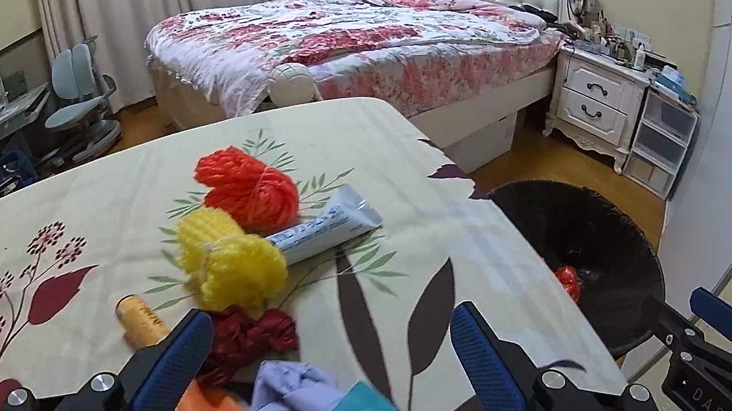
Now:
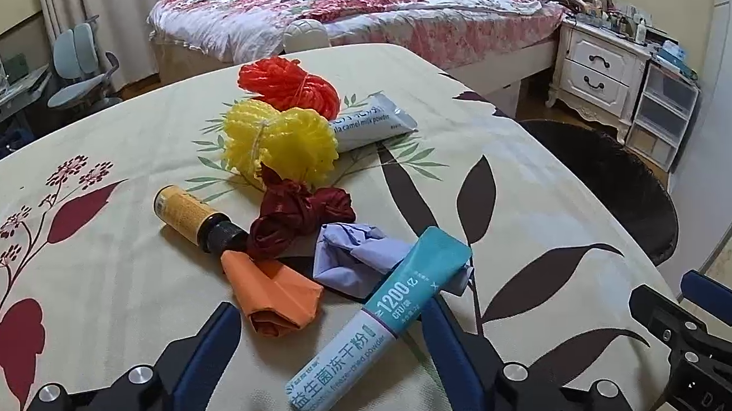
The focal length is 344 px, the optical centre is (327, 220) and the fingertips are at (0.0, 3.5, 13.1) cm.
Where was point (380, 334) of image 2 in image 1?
out of view
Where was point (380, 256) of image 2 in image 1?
[310, 405]
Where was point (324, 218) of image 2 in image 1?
[267, 350]
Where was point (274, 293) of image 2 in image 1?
out of view
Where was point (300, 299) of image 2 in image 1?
out of view
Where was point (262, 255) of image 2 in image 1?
[208, 384]
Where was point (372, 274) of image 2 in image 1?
out of view
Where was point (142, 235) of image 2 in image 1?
[107, 338]
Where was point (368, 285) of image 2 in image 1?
out of view
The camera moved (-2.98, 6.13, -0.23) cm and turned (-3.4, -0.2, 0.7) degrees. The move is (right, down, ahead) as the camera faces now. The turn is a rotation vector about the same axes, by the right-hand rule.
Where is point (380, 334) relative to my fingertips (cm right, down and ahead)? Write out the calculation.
Match in image 1: out of view, so can't triangulate
Estimated depth ≈ 12.2 cm
Right of the camera ≈ 2.0 cm
Down from the camera ≈ 4.3 cm
From the fingertips = (right, down, depth) - fingertips = (2.0, 4.3, 12.2) - (0.0, 3.5, 13.1) = (2.0, 0.8, -0.9) cm
Is that point where the fingertips would close? yes
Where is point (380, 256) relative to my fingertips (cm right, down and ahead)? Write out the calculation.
Match in image 1: (310, 405)
Lens distortion: too large to triangulate
Estimated depth ≈ 14.7 cm
Right of the camera = (x - centre x) · depth / focal length = (380 - 327) · 14.7 / 344 = 2.3 cm
Down from the camera = (y - centre y) · depth / focal length = (256 - 220) · 14.7 / 344 = 1.5 cm
From the fingertips = (right, down, depth) - fingertips = (2.3, 1.5, 14.7) - (0.0, 3.5, 13.1) = (2.3, -2.0, 1.6) cm
Is that point where the fingertips would close? no
